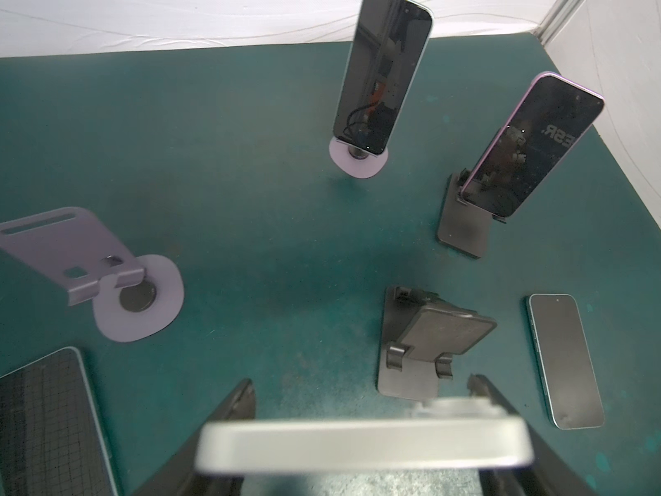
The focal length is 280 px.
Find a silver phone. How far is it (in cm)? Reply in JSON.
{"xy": [393, 26], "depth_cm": 26.8}
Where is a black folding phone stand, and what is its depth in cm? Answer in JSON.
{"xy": [429, 331], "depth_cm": 24.5}
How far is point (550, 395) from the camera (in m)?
0.33
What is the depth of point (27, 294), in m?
0.28
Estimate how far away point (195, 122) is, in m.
0.38
